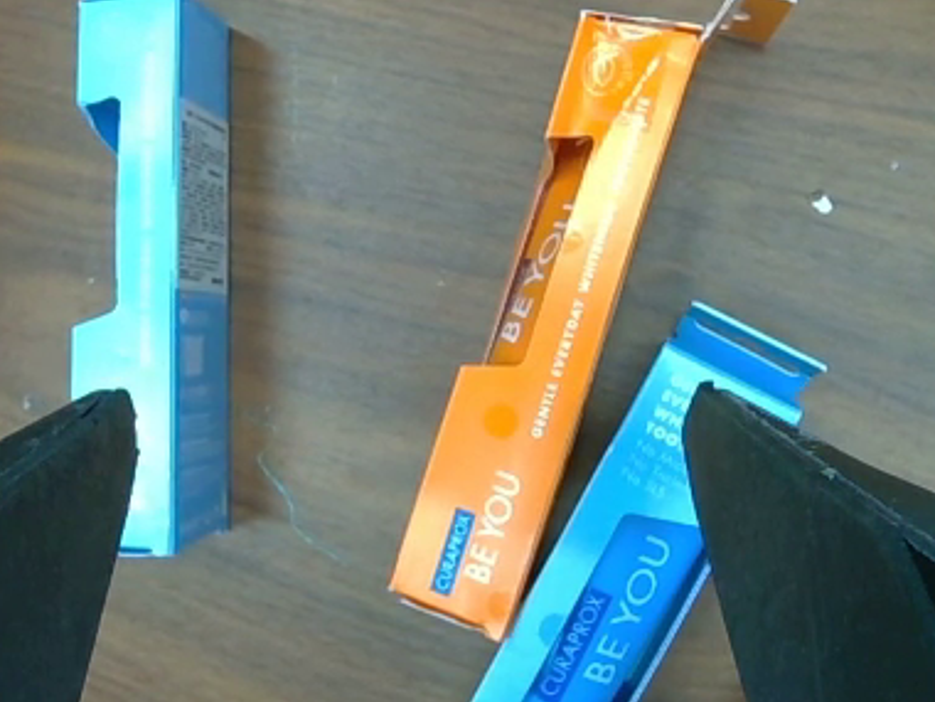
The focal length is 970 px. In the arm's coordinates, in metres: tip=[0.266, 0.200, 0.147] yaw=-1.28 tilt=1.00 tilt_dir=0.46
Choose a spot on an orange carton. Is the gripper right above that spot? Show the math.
Orange carton: at (503, 444)
Where the gripper would land: (507, 403)
Offset right in the image: about -0.002 m
Offset up in the image: about -0.010 m
Image right, in the arm's axes = (cos(yaw), sin(yaw)) = (cos(-1.28), sin(-1.28)) = (0.287, -0.958)
Image up, in the arm's axes = (-sin(yaw), cos(yaw)) = (0.958, 0.287)
Move = offset right * image right + offset up * image up = -0.002 * (0.287, -0.958) + (-0.010) * (0.958, 0.287) = (-0.010, -0.001) m
Goal = tip + move = (0.266, 0.200) + (-0.010, -0.001) = (0.256, 0.199) m
Distance to move = sqrt((-0.010)^2 + (-0.001)^2) = 0.010 m
Lined up (within 0.02 m)? 0.010 < 0.02, so yes
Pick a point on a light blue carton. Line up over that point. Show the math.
Light blue carton: at (153, 50)
Where the gripper would land: (507, 403)
Offset right in the image: about -0.099 m
Offset up in the image: about 0.098 m
Image right, in the arm's axes = (cos(yaw), sin(yaw)) = (cos(-1.28), sin(-1.28)) = (0.287, -0.958)
Image up, in the arm's axes = (-sin(yaw), cos(yaw)) = (0.958, 0.287)
Move = offset right * image right + offset up * image up = -0.099 * (0.287, -0.958) + 0.098 * (0.958, 0.287) = (0.065, 0.123) m
Goal = tip + move = (0.266, 0.200) + (0.065, 0.123) = (0.331, 0.323) m
Distance to move = sqrt(0.065^2 + 0.123^2) = 0.139 m
Lined up before moving (within 0.02 m)? 0.139 >= 0.02, so no
